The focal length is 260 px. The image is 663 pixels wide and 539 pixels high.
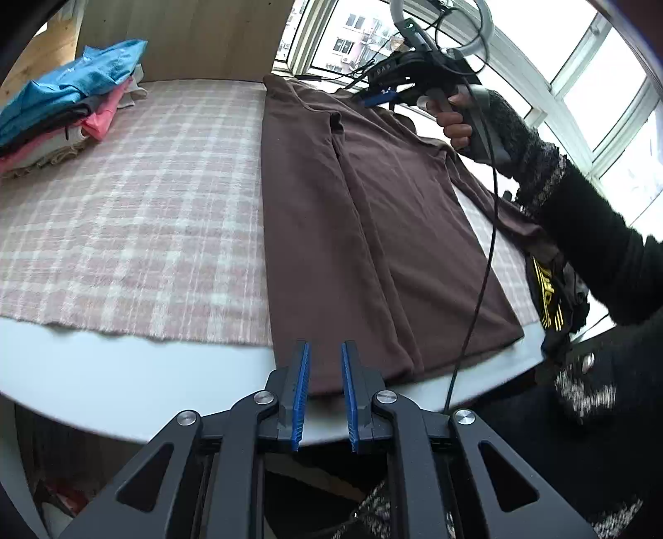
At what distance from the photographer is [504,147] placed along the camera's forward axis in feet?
0.651

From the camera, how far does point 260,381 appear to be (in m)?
0.166

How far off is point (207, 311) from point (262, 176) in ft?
0.522

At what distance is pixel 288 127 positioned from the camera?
31.8 cm

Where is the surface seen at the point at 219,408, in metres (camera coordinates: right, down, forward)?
(-0.074, 0.088, 0.146)

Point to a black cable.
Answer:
(488,269)

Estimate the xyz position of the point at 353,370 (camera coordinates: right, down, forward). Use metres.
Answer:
(0.010, 0.035, 0.094)

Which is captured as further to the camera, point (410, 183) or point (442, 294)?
point (410, 183)

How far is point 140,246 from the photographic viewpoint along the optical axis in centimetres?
17.8

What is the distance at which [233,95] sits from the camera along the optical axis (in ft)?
1.119

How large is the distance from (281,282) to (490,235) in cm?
38.3

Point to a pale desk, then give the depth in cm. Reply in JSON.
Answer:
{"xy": [124, 373], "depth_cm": 13.1}

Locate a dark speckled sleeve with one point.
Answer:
(538, 165)

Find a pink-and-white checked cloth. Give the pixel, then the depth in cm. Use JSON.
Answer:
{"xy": [132, 199], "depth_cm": 19.5}

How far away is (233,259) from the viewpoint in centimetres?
20.3

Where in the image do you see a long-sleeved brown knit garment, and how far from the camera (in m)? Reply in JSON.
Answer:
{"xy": [373, 216], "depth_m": 0.281}

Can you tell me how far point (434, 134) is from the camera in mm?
553

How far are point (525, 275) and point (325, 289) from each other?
0.408m

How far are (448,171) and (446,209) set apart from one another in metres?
0.139

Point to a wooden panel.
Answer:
(186, 37)

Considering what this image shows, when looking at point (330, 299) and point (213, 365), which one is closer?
point (213, 365)

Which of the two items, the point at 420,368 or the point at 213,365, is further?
the point at 420,368

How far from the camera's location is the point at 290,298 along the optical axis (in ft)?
0.657
